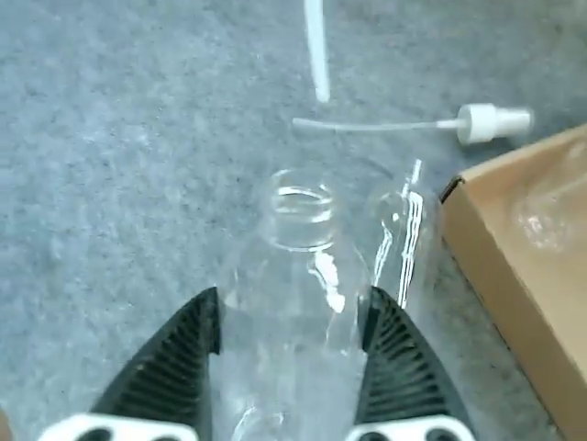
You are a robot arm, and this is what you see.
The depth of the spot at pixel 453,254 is 0.22 meters.
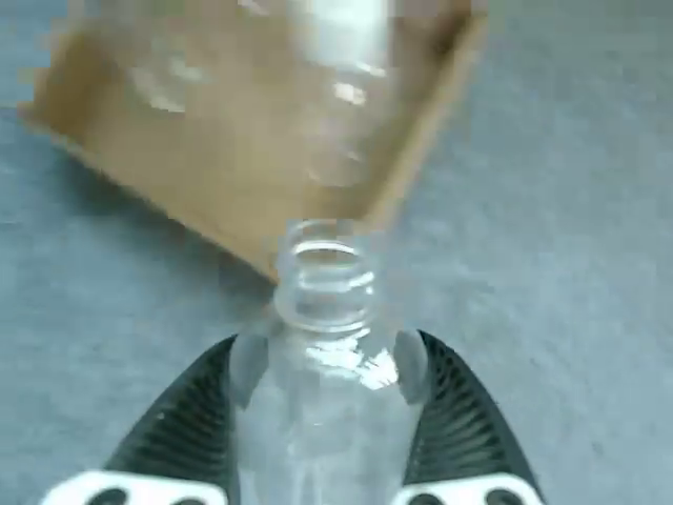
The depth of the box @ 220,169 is 0.24 meters.
